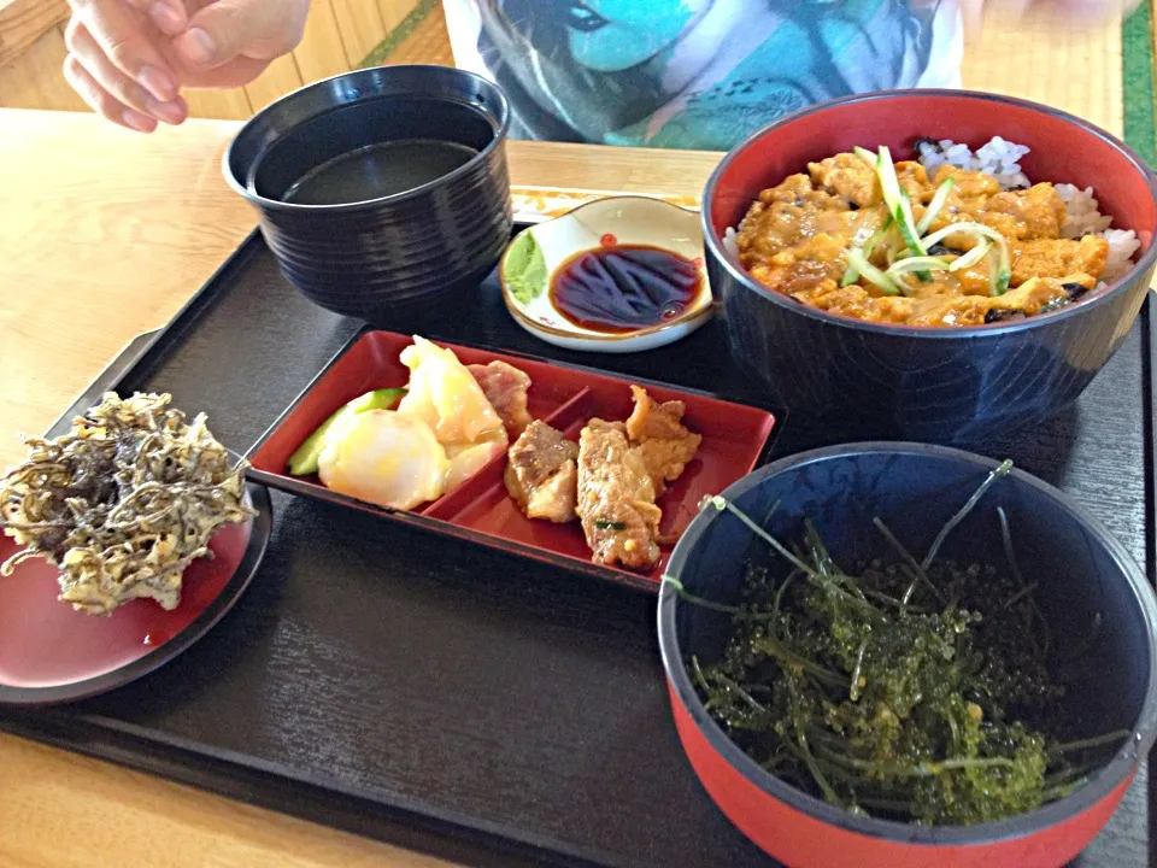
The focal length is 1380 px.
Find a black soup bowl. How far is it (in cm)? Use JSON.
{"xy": [380, 186], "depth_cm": 54.4}
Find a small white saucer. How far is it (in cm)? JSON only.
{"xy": [597, 235], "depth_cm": 59.0}
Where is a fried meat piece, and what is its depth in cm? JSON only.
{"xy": [616, 498], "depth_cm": 46.1}
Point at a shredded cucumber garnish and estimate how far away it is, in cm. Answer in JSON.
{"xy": [915, 239], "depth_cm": 46.9}
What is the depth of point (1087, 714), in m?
0.377
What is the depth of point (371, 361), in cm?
54.6
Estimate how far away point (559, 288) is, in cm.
56.7
